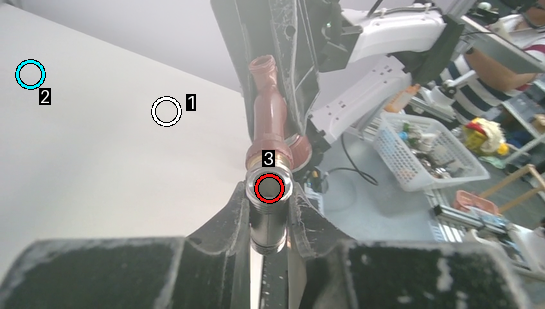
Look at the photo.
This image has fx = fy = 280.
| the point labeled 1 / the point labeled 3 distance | 57.5 cm |
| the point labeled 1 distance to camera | 63.6 cm |
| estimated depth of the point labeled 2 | 55.6 cm |
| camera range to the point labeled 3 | 13.0 cm |
